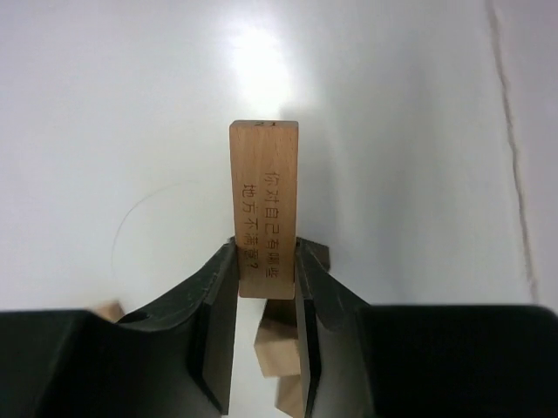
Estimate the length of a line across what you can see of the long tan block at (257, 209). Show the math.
True size ≈ 2.4 cm
Edge pixels: (234, 209), (296, 209)
Size in pixels = 296 - 234 = 62 px
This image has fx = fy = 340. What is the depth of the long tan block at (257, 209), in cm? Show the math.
Distance from the camera = focal length * true size / size in pixels = 340 * 2.4 / 62 = 13.2 cm
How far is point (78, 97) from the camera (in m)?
0.219
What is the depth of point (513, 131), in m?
0.198
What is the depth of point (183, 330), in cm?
6.5
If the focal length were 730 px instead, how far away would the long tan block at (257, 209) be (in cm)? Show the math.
Distance from the camera = focal length * true size / size in pixels = 730 * 2.4 / 62 = 28.3 cm
